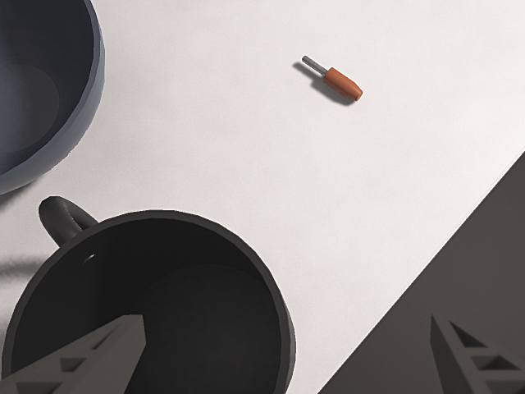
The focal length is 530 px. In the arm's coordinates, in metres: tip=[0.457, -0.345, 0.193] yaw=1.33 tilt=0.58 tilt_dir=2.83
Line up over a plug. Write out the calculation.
Plug: at (336, 80)
Going straight down, the gripper lands at: (297, 341)
Error right in the image ≈ 0.023 m
Error up in the image ≈ 0.143 m
Image right, in the arm's axes = (cos(yaw), sin(yaw)) = (cos(1.33), sin(1.33)) = (0.238, 0.971)
Image up, in the arm's axes = (-sin(yaw), cos(yaw)) = (-0.971, 0.238)
Move = error right × image right + error up × image up = 0.023 × (0.238, 0.971) + 0.143 × (-0.971, 0.238) = (-0.133, 0.056) m
New position = tip + move = (0.457, -0.345) + (-0.133, 0.056) = (0.324, -0.289) m
Distance to move = √((-0.133)² + 0.056²) = 0.144 m
Lined up before the move (within 0.02 m)? 0.144 ≥ 0.02, so no
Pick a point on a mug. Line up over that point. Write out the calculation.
Mug: at (174, 293)
Going straight down, the gripper lands at: (297, 341)
Error right in the image ≈ -0.062 m
Error up in the image ≈ 0.024 m
Image right, in the arm's axes = (cos(yaw), sin(yaw)) = (cos(1.33), sin(1.33)) = (0.238, 0.971)
Image up, in the arm's axes = (-sin(yaw), cos(yaw)) = (-0.971, 0.238)
Move = error right × image right + error up × image up = -0.062 × (0.238, 0.971) + 0.024 × (-0.971, 0.238) = (-0.038, -0.054) m
New position = tip + move = (0.457, -0.345) + (-0.038, -0.054) = (0.419, -0.399) m
Distance to move = √((-0.038)² + (-0.054)²) = 0.066 m
Lined up before the move (within 0.02 m)? 0.066 ≥ 0.02, so no
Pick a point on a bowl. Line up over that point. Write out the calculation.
Bowl: at (28, 88)
Going straight down, the gripper lands at: (297, 341)
Error right in the image ≈ -0.153 m
Error up in the image ≈ 0.141 m
Image right, in the arm's axes = (cos(yaw), sin(yaw)) = (cos(1.33), sin(1.33)) = (0.238, 0.971)
Image up, in the arm's axes = (-sin(yaw), cos(yaw)) = (-0.971, 0.238)
Move = error right × image right + error up × image up = -0.153 × (0.238, 0.971) + 0.141 × (-0.971, 0.238) = (-0.173, -0.115) m
New position = tip + move = (0.457, -0.345) + (-0.173, -0.115) = (0.284, -0.460) m
Distance to move = √((-0.173)² + (-0.115)²) = 0.208 m
Lined up before the move (within 0.02 m)? 0.208 ≥ 0.02, so no
